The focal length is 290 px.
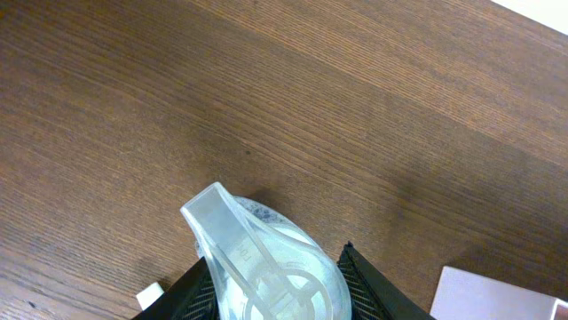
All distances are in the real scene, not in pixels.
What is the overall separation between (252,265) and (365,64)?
9.73 inches

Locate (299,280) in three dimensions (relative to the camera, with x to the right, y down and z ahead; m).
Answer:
(0.004, 0.034, 0.082)

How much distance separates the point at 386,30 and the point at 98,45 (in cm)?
27.1

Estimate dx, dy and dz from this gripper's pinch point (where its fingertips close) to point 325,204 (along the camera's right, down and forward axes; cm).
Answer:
(3.6, 0.5, 15.4)

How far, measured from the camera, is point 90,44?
0.829ft

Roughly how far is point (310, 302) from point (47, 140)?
26.0 centimetres

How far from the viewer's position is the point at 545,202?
0.892 feet

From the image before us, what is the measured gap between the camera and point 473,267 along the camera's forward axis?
253 millimetres

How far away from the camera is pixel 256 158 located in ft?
0.821

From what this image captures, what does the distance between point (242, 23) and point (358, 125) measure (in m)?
0.146

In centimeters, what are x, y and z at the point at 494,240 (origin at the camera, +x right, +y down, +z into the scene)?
(19.1, 7.3, 26.0)

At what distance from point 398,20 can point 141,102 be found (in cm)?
26.1

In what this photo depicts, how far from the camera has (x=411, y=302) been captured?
6.0 centimetres

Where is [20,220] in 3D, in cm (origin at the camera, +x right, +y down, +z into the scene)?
(-20.6, 4.6, 22.2)

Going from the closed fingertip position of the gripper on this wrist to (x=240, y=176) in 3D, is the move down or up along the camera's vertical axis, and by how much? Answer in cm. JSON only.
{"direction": "up", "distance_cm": 2.0}

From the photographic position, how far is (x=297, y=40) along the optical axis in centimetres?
27.5

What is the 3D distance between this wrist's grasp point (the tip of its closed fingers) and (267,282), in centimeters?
1.5

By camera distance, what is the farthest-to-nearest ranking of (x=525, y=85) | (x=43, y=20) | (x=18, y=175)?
(x=525, y=85)
(x=43, y=20)
(x=18, y=175)

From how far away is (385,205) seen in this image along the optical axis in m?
0.255

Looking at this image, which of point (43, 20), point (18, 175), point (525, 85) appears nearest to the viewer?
point (18, 175)

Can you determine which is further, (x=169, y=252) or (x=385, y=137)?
(x=385, y=137)

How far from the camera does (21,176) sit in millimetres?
228

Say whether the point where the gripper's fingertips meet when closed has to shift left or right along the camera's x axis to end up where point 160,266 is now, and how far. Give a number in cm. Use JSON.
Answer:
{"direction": "left", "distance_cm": 9.8}

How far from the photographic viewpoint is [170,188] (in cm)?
23.8

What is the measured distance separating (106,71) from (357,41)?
233 millimetres

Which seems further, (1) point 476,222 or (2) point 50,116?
(1) point 476,222
